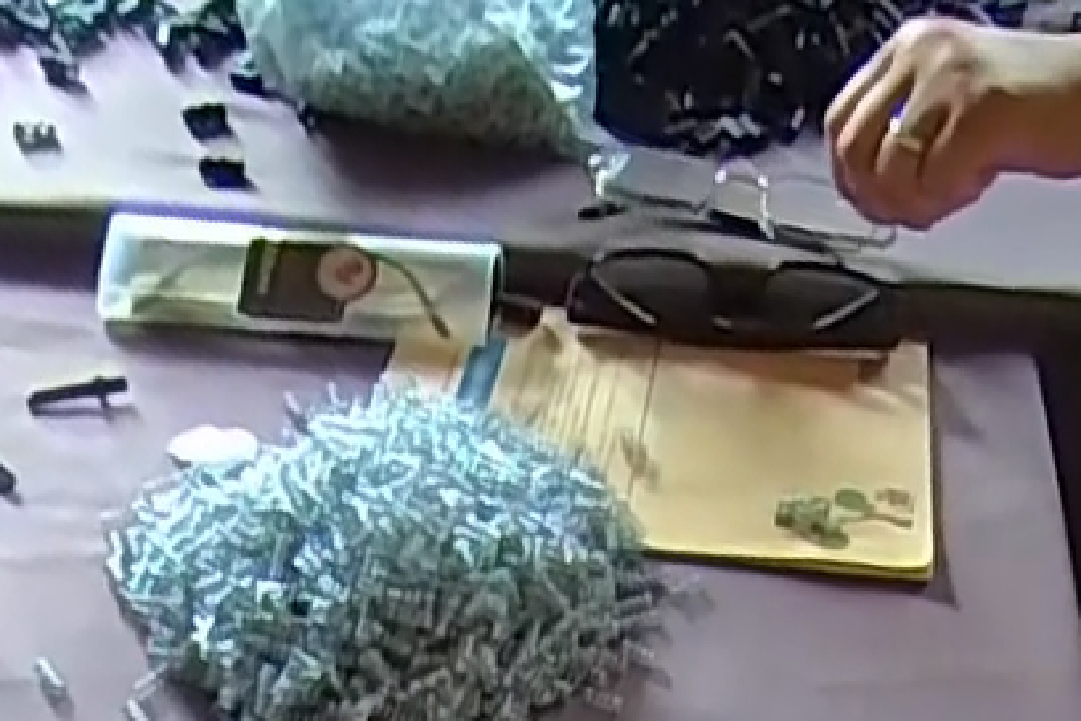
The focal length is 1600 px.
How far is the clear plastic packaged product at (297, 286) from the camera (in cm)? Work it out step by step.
Endpoints: (98, 267), (494, 294)
True size ≈ 15.6 cm
Size in pixels = √((494 − 98)² + (294 − 267)²) = 397 px
Distance = focal length × true size ÷ size in pixels = 1600 × 15.6 ÷ 397 = 62.9 cm
